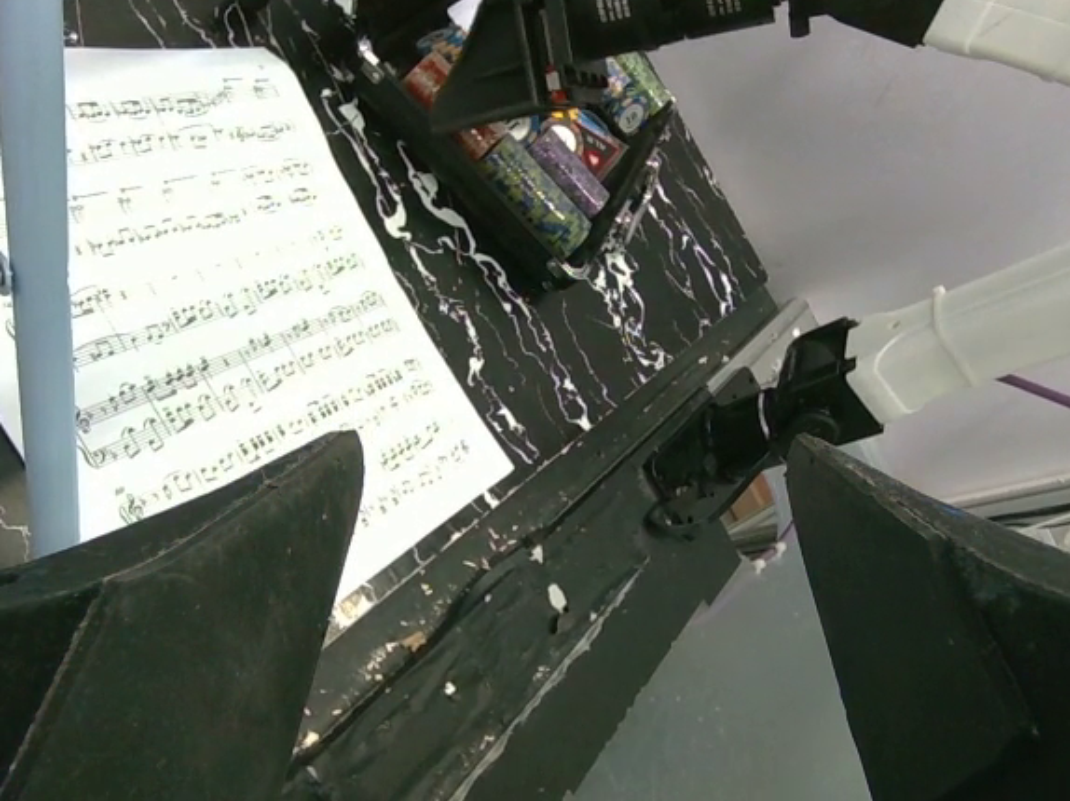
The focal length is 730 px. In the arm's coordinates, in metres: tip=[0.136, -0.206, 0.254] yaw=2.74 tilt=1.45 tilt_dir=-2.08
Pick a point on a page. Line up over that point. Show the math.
Page: at (246, 323)
Spot straight below the gripper: (168, 618)
Offset right in the image ≈ -0.002 m
Offset up in the image ≈ 0.141 m
Image right, in the arm's axes = (cos(yaw), sin(yaw)) = (cos(2.74), sin(2.74)) = (-0.920, 0.391)
Image up, in the arm's axes = (-sin(yaw), cos(yaw)) = (-0.391, -0.920)
Move = offset right × image right + offset up × image up = -0.002 × (-0.920, 0.391) + 0.141 × (-0.391, -0.920) = (-0.053, -0.131) m
Goal = tip + move = (0.136, -0.206) + (-0.053, -0.131) = (0.083, -0.337) m
Distance to move = √((-0.053)² + (-0.131)²) = 0.141 m
Lined up to begin with (within 0.02 m)? 0.141 ≥ 0.02, so no
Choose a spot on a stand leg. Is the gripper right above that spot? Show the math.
Stand leg: at (47, 285)
Spot straight below the gripper: (168, 618)
Offset right in the image ≈ -0.088 m
Offset up in the image ≈ 0.054 m
Image right, in the arm's axes = (cos(yaw), sin(yaw)) = (cos(2.74), sin(2.74)) = (-0.920, 0.391)
Image up, in the arm's axes = (-sin(yaw), cos(yaw)) = (-0.391, -0.920)
Move = offset right × image right + offset up × image up = -0.088 × (-0.920, 0.391) + 0.054 × (-0.391, -0.920) = (0.060, -0.084) m
Goal = tip + move = (0.136, -0.206) + (0.060, -0.084) = (0.196, -0.290) m
Distance to move = √(0.060² + (-0.084)²) = 0.103 m
Lined up (within 0.02 m)? 0.103 ≥ 0.02, so no
